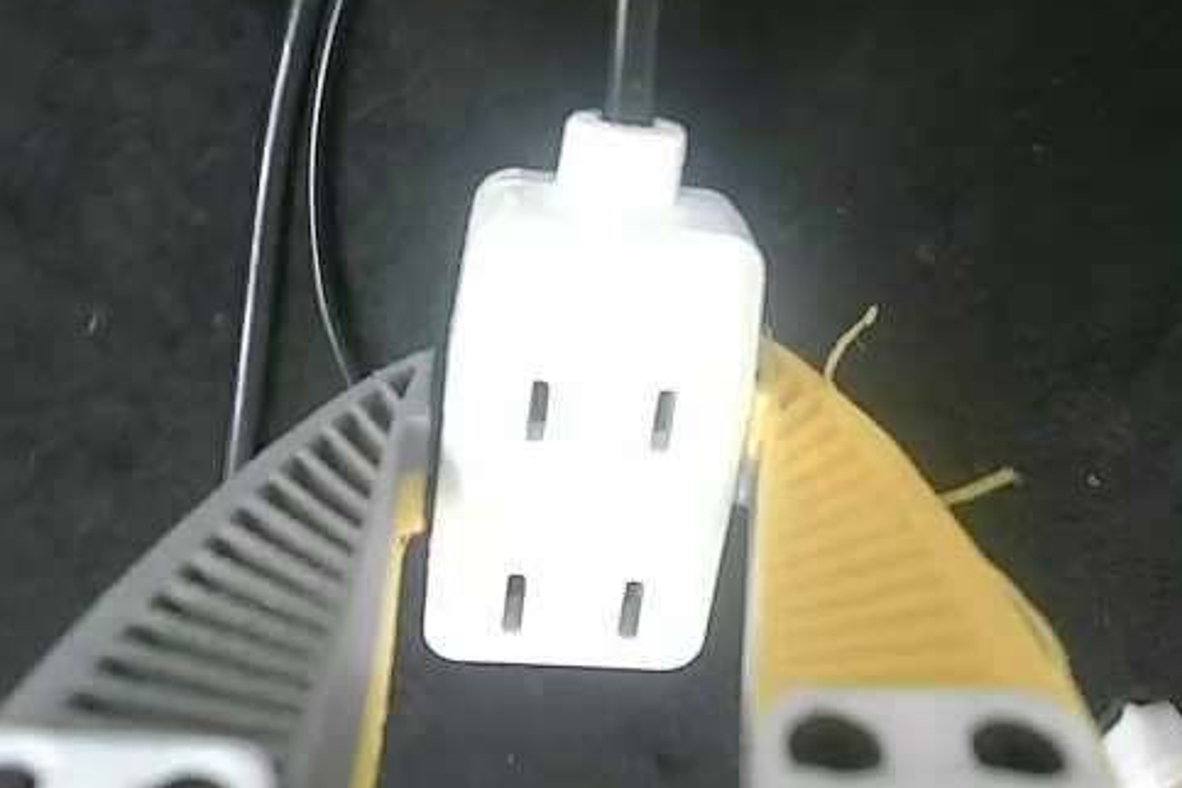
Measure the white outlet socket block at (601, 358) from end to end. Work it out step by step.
True size ≈ 6.0 cm
Edge pixels: (563, 663), (630, 129)
Size in the image = √((630 - 563)² + (663 - 129)²) = 538 px
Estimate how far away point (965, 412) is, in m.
0.184
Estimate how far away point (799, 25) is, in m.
0.148
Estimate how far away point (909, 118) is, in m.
0.156
